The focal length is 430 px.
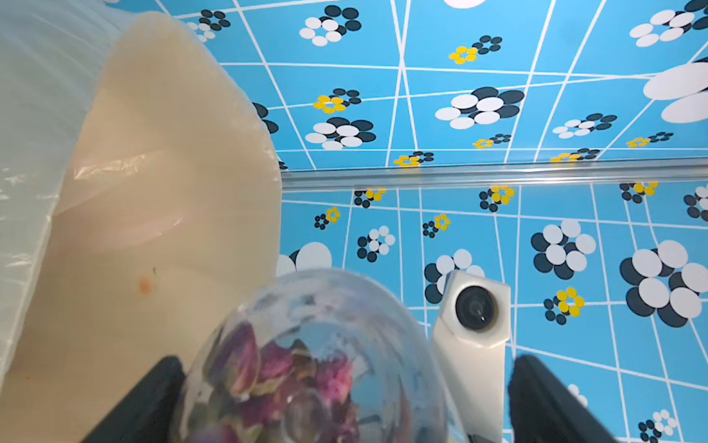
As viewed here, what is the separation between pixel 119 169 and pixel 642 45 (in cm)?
61.0

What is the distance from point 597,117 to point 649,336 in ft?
1.182

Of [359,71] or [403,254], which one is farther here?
[403,254]

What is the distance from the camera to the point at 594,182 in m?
0.872

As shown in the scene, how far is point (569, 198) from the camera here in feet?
2.872

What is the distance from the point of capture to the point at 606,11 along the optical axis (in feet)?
1.576

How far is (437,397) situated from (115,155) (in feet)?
0.811

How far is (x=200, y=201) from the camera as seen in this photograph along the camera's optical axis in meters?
0.318

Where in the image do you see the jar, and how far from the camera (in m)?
(304, 440), 0.082 m

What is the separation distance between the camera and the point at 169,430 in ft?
0.299

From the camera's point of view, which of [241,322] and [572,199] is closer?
[241,322]

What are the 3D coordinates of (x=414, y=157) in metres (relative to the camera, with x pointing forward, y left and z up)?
(0.882, -0.124, 0.129)

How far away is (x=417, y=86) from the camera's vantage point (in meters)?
0.639

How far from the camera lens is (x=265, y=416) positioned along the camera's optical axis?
8.3 centimetres

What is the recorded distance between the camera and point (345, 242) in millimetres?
959

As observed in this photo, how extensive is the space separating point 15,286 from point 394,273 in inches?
32.26

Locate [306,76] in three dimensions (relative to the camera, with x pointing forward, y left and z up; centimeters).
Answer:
(62.5, 7.1, 20.7)

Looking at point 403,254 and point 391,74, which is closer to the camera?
point 391,74

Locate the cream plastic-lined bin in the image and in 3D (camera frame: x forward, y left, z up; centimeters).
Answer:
[137,145], at (25.7, 13.3, 4.5)
